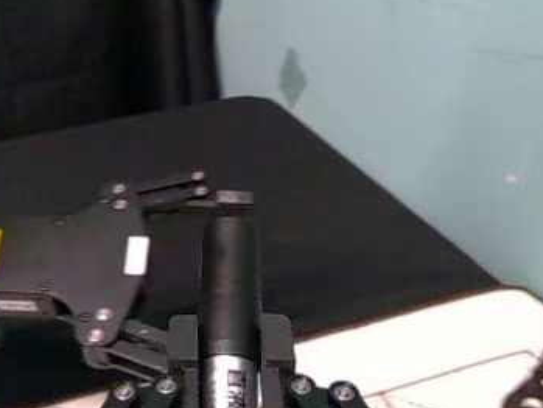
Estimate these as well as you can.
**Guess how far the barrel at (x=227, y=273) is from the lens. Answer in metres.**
0.170 metres.

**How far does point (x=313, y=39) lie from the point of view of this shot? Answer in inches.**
25.6 inches.

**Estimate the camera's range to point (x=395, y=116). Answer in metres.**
0.553 metres.

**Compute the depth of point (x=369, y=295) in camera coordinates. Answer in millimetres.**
460 millimetres.

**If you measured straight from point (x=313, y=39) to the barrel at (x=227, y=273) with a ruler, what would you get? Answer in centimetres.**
52.2 centimetres.

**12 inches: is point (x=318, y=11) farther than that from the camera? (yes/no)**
Yes.

